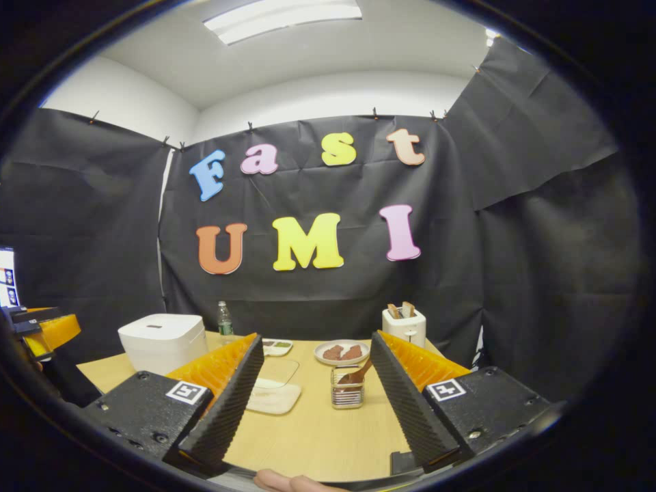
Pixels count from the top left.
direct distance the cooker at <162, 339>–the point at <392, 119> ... 166.6cm.
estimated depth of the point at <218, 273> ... 104.5cm.
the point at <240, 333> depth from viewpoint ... 101.9cm.
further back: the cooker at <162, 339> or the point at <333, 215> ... The point at <333, 215>.
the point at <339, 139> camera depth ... 114.2cm.
